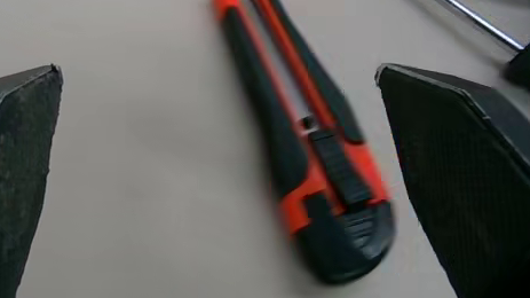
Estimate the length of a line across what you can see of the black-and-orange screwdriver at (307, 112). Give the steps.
Real size ≈ 3.6 cm
Endpoints: (262, 128), (344, 100)
Size in pixels = sqrt((344 - 262)^2 + (128 - 100)^2) = 87 px
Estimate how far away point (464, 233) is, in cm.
7.0
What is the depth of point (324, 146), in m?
0.170
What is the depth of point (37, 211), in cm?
8.3
